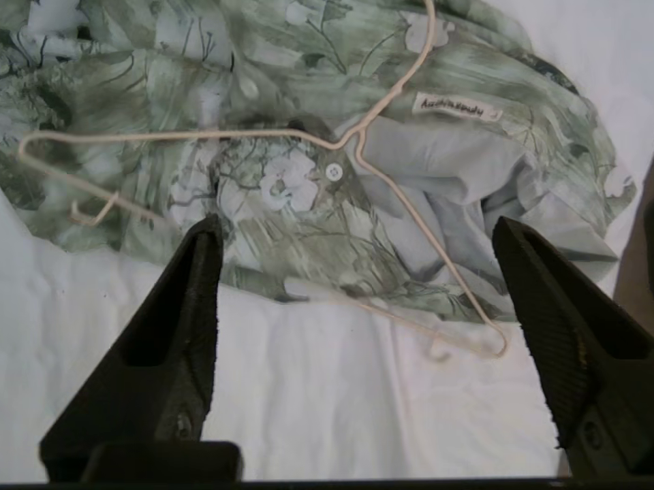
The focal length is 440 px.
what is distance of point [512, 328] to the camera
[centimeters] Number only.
38.5

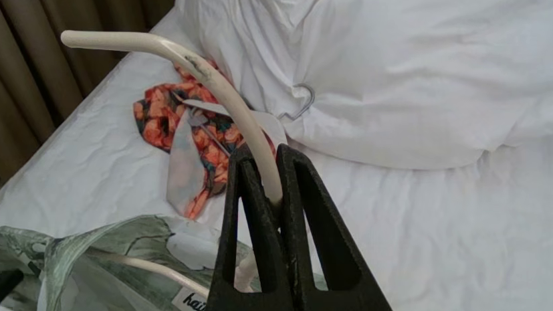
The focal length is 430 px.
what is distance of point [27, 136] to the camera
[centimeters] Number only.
162.6

